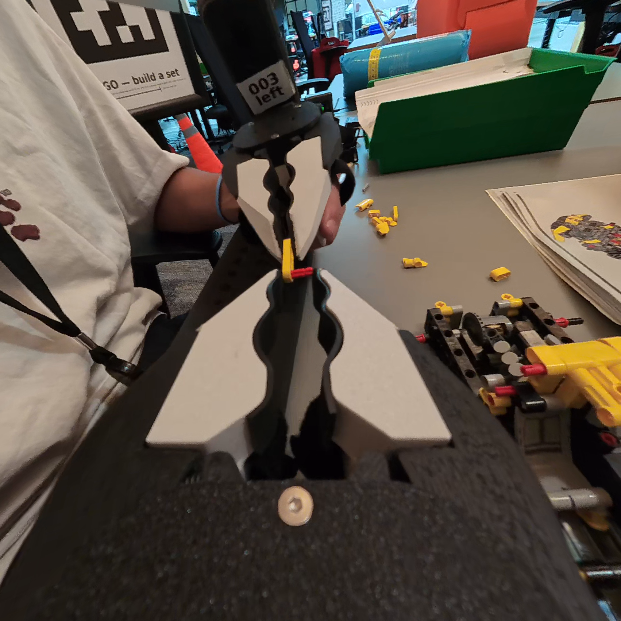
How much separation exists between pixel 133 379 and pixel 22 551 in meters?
0.216

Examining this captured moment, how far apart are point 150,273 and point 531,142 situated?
2.073 feet

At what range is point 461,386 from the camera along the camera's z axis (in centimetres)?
7.7

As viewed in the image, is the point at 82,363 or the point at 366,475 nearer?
the point at 366,475

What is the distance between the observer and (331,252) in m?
0.341

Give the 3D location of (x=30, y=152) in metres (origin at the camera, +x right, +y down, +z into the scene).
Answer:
(-0.228, -0.129, 0.230)

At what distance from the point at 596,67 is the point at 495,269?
1.179 ft

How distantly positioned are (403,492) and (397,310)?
0.718 feet

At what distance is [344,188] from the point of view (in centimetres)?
22.4

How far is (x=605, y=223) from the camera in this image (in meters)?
0.297

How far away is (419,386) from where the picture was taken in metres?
0.077

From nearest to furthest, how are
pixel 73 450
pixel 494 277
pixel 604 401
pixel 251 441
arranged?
pixel 251 441 → pixel 604 401 → pixel 73 450 → pixel 494 277

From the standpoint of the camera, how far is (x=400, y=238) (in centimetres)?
33.9

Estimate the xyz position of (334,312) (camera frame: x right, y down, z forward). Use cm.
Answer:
(0.8, 0.1, 10.4)

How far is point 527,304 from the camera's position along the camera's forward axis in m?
0.212

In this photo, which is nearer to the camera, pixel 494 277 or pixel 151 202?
pixel 494 277

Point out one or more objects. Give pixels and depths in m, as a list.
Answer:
- open instruction book (595, 241): 0.277 m
- red pin (302, 273): 0.149 m
- green bin (481, 116): 0.406 m

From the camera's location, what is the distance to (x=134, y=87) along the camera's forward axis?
48.5 cm
